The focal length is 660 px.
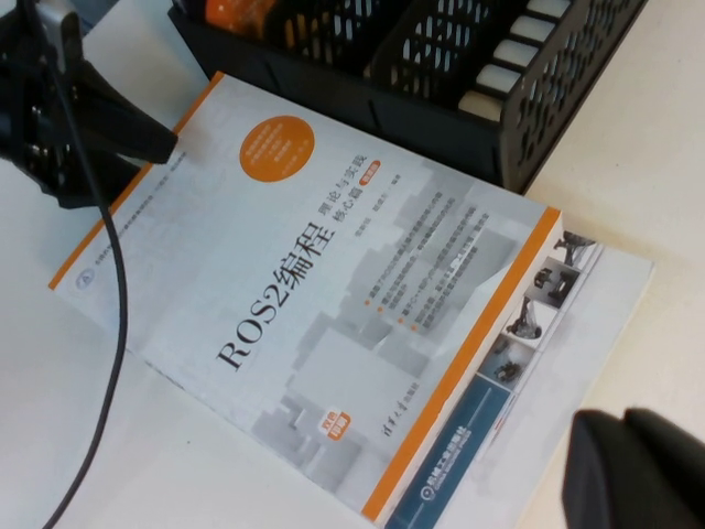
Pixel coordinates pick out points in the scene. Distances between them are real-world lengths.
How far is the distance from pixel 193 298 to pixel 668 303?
271 mm

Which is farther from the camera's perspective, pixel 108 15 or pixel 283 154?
pixel 108 15

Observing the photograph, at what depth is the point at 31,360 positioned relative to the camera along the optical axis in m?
0.46

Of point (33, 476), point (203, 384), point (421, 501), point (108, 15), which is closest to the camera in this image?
point (421, 501)

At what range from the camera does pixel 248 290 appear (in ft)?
1.26

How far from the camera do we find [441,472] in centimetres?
33.5

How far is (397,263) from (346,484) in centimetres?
12.0

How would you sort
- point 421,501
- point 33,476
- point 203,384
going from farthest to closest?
point 33,476 → point 203,384 → point 421,501

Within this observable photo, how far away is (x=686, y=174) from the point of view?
404mm

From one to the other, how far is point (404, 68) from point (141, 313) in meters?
0.23

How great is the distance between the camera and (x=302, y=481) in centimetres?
37.2

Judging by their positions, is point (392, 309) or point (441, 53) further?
point (441, 53)

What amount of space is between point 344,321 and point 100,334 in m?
0.19

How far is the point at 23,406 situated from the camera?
17.37 inches

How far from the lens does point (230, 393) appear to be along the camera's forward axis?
36.1 cm

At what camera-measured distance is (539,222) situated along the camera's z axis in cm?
35.7

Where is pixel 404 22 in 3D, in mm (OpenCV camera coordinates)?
(35, -157, 403)

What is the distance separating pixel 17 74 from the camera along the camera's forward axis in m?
0.35

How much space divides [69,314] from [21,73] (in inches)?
6.98

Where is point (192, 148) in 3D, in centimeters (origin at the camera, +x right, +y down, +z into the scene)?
(-10.3, -9.0, 44.5)

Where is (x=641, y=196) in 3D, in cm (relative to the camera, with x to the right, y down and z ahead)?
(17.9, -5.2, 40.4)

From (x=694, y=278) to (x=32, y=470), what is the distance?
1.353 ft

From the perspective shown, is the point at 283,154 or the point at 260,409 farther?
the point at 283,154
